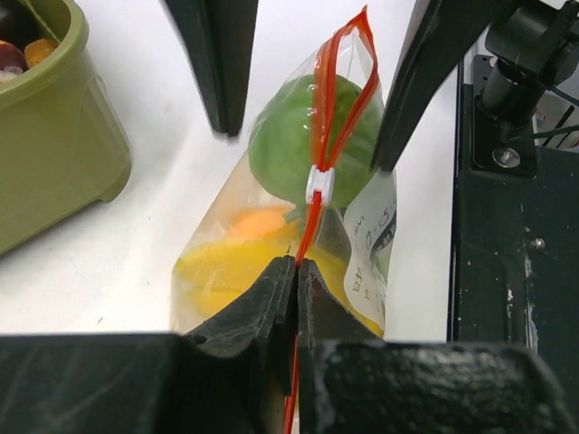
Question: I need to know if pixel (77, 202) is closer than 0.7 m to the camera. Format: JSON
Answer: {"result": true}

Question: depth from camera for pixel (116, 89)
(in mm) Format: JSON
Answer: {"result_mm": 514}

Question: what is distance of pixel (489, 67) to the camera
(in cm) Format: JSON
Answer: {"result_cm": 50}

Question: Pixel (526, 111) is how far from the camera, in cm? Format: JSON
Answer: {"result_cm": 43}

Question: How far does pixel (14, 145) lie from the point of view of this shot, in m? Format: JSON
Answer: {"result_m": 0.30}

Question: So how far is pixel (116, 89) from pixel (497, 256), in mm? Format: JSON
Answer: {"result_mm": 491}

